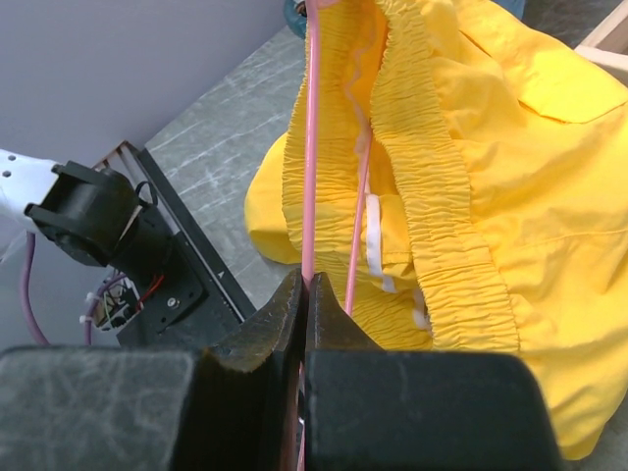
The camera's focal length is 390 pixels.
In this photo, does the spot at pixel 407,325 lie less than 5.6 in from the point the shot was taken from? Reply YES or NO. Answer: NO
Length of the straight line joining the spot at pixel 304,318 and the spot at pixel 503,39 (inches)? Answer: 11.4 in
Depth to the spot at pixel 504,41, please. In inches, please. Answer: 11.4 in
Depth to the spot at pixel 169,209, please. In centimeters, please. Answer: 53.1 cm
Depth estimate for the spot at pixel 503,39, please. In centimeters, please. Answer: 29.1 cm
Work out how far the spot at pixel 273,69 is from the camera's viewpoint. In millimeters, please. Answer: 612 mm
